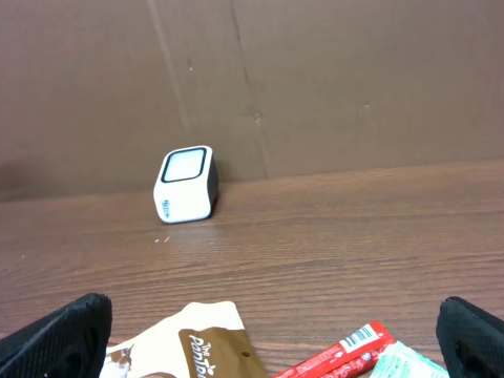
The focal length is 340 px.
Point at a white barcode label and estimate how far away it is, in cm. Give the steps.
Pixel: (364, 336)
Edges: (344, 348), (373, 331)
Span in the image = √((373 − 344)² + (348 − 331)²) = 34 px
Real span ≈ 2.9 cm
Distance from the camera = focal length × real span / span in the image = 340 × 2.9 / 34 = 29.0 cm
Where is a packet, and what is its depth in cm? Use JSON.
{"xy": [196, 345], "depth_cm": 28.5}
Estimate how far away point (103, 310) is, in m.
0.092
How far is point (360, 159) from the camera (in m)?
0.613
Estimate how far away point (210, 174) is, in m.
0.575
